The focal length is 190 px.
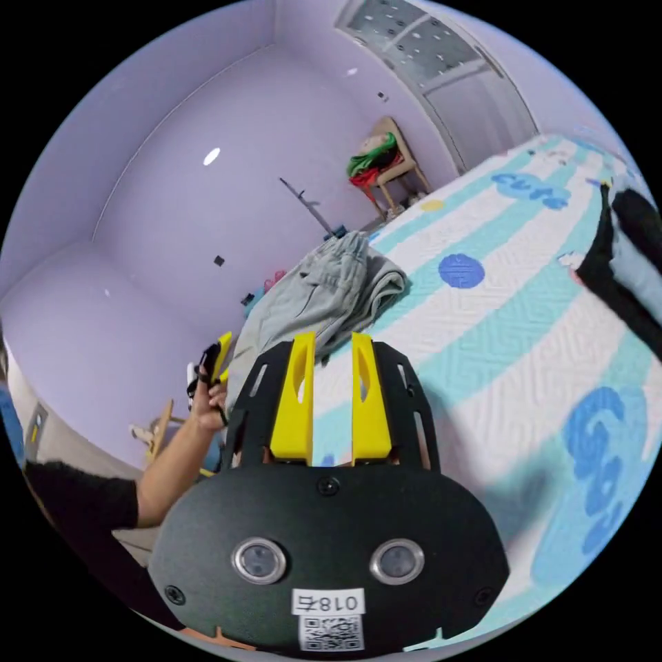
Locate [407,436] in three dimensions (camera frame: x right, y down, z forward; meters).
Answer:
(0.027, 0.036, 0.063)

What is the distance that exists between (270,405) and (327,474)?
3.7 cm

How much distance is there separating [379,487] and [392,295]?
23.2cm

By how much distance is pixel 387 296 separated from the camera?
0.812ft

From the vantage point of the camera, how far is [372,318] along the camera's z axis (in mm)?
240

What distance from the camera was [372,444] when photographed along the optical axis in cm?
6.1

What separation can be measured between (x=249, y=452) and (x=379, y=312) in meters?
0.227

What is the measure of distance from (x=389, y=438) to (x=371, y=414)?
0.039 feet

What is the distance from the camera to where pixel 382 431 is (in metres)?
0.065

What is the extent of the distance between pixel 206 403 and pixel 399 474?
1.120 feet

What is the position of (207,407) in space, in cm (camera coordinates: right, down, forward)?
(-21.4, 12.0, 28.1)

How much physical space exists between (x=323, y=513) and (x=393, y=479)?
22 millimetres

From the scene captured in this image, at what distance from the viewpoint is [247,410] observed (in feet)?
0.233

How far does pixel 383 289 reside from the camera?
22.4 cm

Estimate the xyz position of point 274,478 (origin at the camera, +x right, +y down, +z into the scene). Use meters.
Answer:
(-0.016, 0.040, 0.045)

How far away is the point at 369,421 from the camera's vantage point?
0.225ft

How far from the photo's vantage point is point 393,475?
0.047 meters

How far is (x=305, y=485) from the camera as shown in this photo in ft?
0.146
